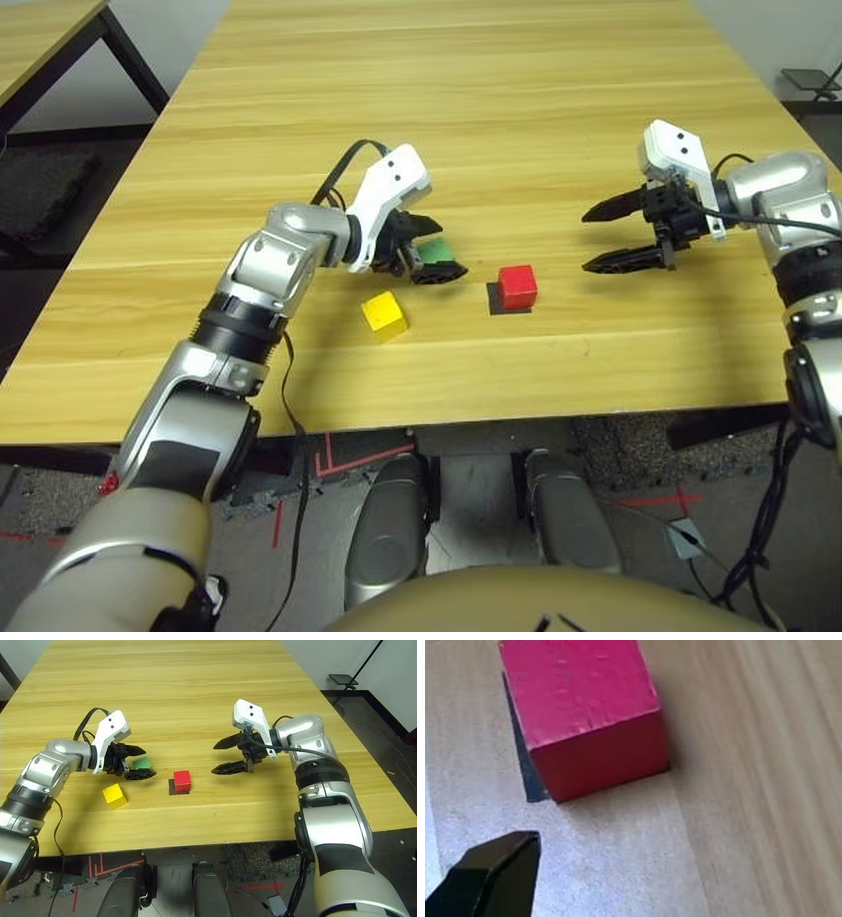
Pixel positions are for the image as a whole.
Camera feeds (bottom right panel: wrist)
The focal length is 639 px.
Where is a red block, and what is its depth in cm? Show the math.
Position in the image: (583, 695)
Edges: (515, 724), (652, 683)
Size in the image = √((652 - 515)² + (724 - 683)²) = 143 px
Real size ≈ 4.0 cm
Depth = focal length × real size / size in the image = 639 × 4.0 / 143 = 17.9 cm
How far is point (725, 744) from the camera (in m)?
0.22
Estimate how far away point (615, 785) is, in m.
0.21
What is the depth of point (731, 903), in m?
0.20
